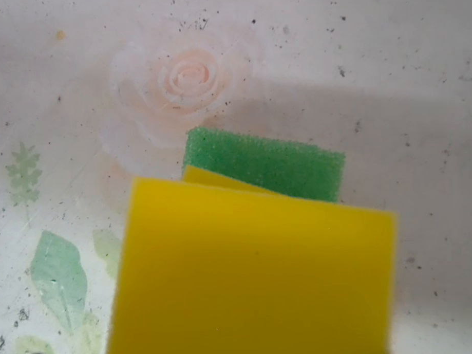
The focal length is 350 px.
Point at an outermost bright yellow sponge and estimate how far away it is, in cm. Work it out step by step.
Position in the image: (251, 303)
Edge pixels: (112, 315), (389, 328)
Apparent size = sqrt((389 - 112)^2 + (328 - 315)^2) = 277 px
Physical size: about 7.0 cm
Distance = focal length * physical size / apparent size = 350 * 7.0 / 277 = 8.8 cm
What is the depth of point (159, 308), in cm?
9.0
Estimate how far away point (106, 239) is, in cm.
19.6
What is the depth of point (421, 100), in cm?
19.0
